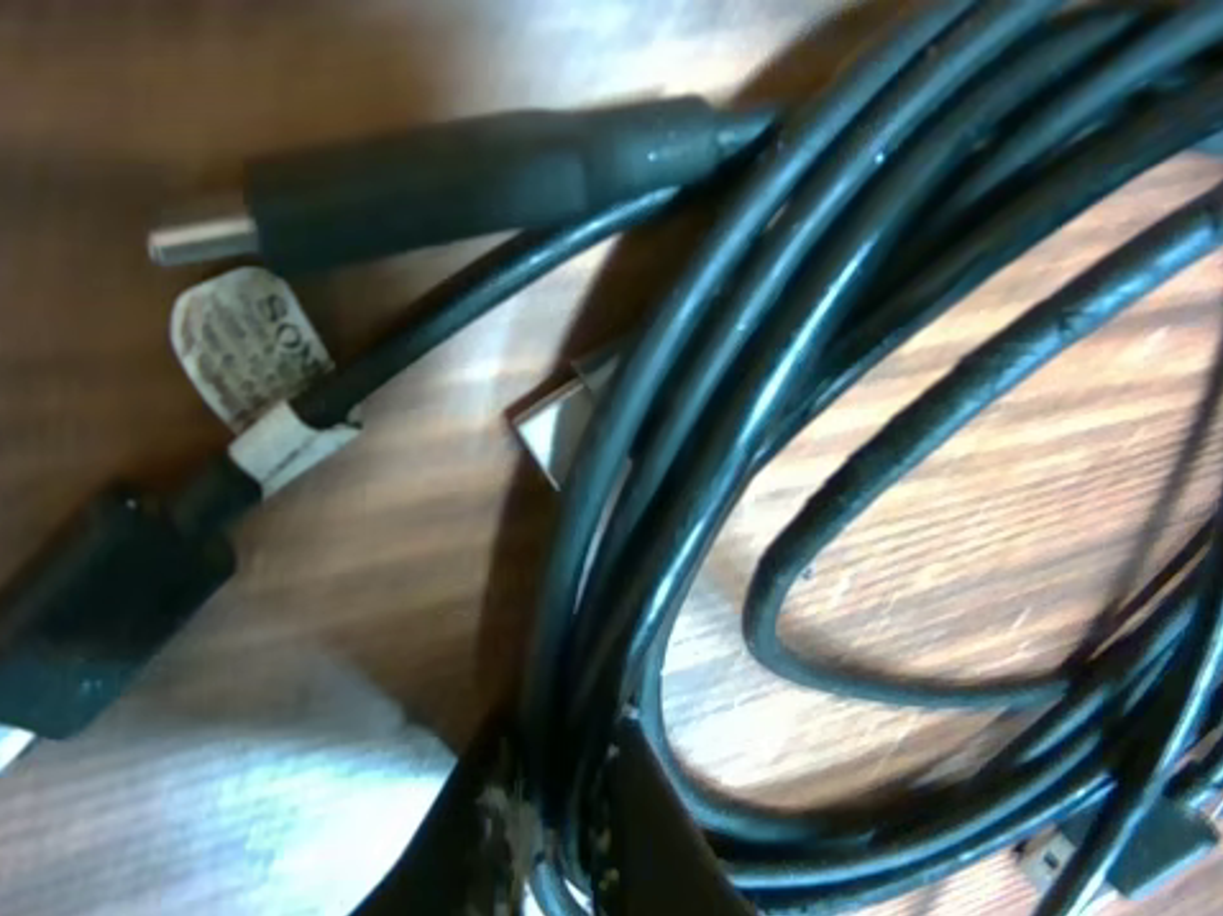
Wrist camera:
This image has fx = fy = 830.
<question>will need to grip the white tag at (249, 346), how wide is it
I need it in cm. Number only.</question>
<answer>1.0</answer>
